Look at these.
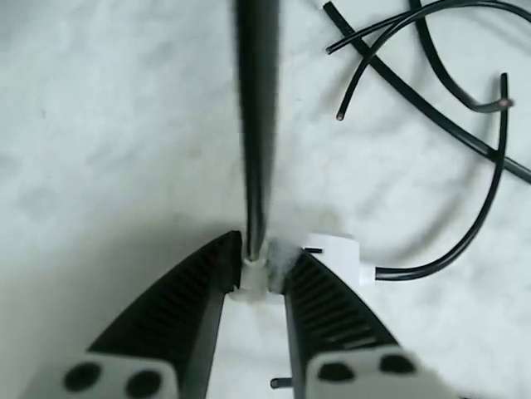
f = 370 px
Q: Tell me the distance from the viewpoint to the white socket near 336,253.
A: 15.1 cm
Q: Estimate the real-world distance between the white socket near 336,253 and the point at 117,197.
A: 9.6 cm
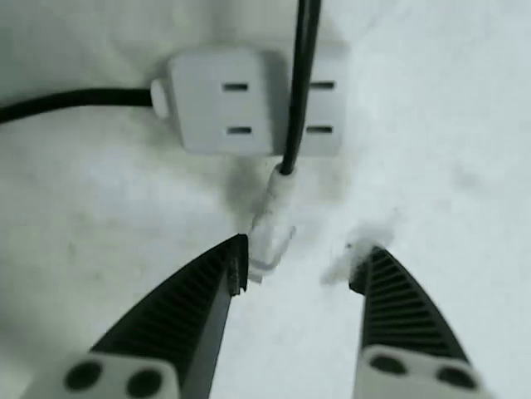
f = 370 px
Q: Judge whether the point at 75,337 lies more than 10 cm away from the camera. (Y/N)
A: Y
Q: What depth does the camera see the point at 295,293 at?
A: 15.7 cm
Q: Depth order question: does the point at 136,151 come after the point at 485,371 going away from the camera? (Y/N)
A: N
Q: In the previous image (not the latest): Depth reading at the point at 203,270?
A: 11.4 cm
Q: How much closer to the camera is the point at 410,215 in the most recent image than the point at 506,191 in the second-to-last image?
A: 3.8 cm
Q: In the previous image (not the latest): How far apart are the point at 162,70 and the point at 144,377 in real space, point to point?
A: 13.5 cm
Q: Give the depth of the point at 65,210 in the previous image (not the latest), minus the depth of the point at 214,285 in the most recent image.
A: 5.2 cm
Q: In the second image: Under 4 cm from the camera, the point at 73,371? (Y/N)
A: N
